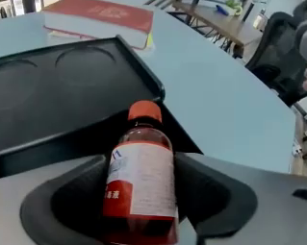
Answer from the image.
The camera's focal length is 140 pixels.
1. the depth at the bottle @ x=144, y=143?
That's 9.2 cm.
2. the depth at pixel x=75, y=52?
That's 17.2 cm.
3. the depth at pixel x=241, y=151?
That's 24.9 cm.
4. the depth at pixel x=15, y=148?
That's 9.8 cm.
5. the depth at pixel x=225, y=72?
That's 38.6 cm.
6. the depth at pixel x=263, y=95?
That's 38.4 cm.
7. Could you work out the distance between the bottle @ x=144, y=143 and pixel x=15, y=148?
Around 11.4 cm, point to point.
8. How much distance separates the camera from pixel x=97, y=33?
Maybe 28.1 cm.
